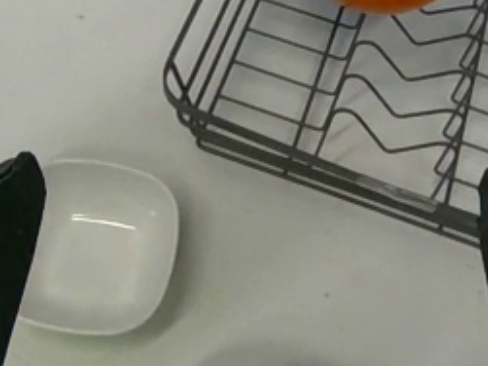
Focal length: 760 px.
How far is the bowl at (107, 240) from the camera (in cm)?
46.3
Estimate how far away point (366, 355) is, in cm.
47.9
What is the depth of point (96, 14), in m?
0.572
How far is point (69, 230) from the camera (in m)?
0.485
